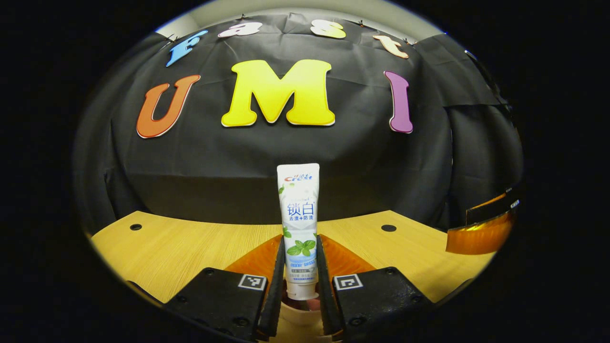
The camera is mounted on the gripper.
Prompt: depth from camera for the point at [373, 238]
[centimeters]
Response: 37.3 cm

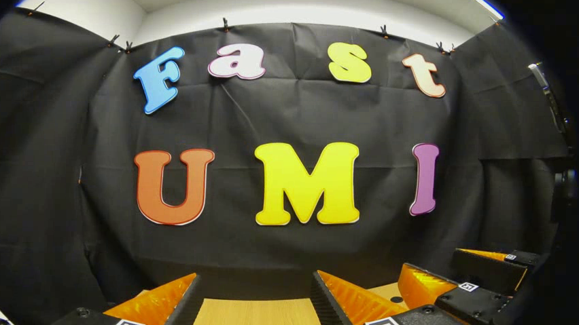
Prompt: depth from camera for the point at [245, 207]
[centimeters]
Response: 65.3 cm

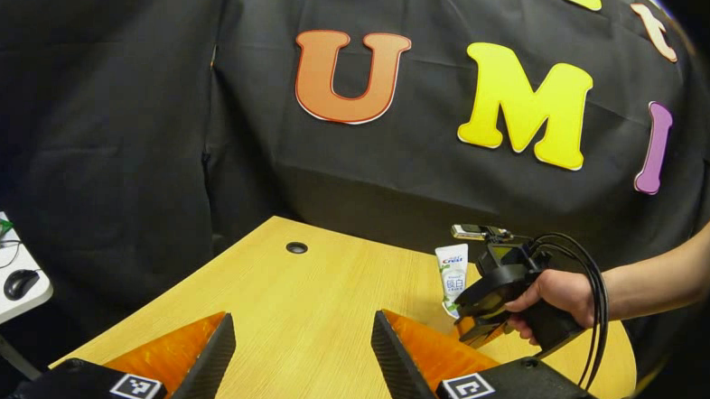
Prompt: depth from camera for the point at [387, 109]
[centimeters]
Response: 68.6 cm

